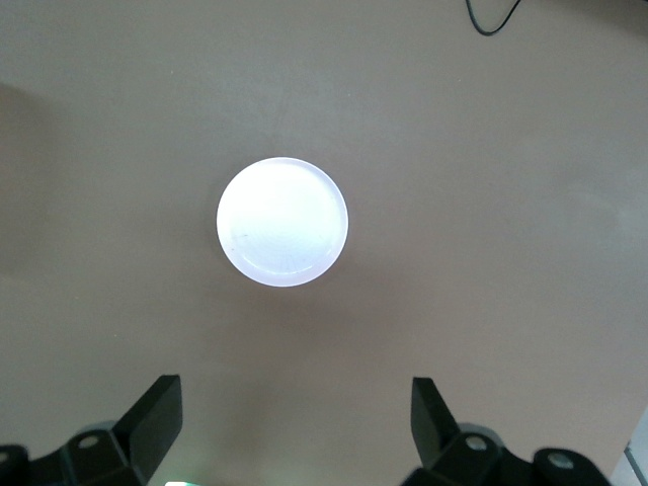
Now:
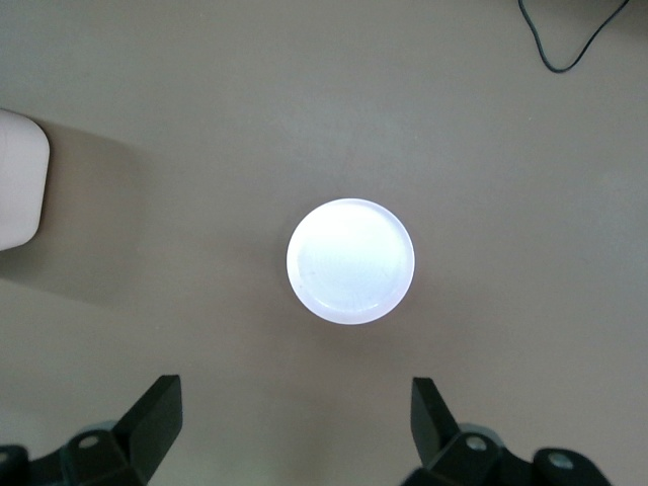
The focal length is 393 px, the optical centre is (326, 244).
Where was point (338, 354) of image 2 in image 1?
[273, 318]
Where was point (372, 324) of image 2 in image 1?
[306, 286]
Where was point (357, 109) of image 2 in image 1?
[289, 63]
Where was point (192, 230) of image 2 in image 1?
[112, 191]
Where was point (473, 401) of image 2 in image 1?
[405, 357]
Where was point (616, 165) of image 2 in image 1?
[536, 129]
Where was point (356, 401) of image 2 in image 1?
[293, 364]
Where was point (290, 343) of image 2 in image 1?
[223, 309]
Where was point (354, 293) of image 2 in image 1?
[288, 255]
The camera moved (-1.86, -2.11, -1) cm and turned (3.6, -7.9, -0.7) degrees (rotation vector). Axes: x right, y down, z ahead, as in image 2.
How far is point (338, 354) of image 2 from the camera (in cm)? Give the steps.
Same point in image 1: (273, 318)
Lens distortion: small
Without the rotation = (273, 318) rotated by (-3.6, 7.9, 0.7) degrees = (326, 343)
Shift in x = 326 - 338 = -12 px
Pixels from centre = 326 - 326 = 0 px
Depth = (focal length * move right - pixels from centre * move ahead) / shift = (393 * (-1.86) - 0 * (-1)) / (-12) = (-730.98 - 0) / (-12) = -730.98 / (-12) = 60.9 cm
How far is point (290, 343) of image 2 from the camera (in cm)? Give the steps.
Same point in image 1: (223, 309)
Lens distortion: small
Without the rotation = (223, 309) rotated by (-3.6, 7.9, 0.7) degrees = (277, 332)
Shift in x = 277 - 290 = -13 px
Pixels from centre = 277 - 326 = -49 px
Depth = (focal length * move right - pixels from centre * move ahead) / shift = (393 * (-1.86) - (-49) * (-1)) / (-13) = (-730.98 - 49) / (-13) = -779.98 / (-13) = 60.0 cm
